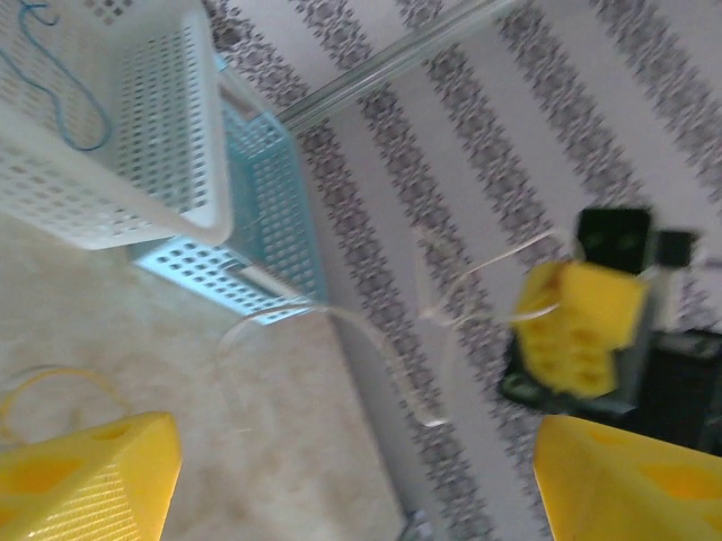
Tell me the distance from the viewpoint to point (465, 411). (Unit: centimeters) 70 cm
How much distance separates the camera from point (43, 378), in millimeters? 266 mm
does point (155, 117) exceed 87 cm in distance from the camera no
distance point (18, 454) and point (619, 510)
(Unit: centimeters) 10 cm
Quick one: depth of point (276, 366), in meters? 0.51 m
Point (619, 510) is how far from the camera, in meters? 0.07 m
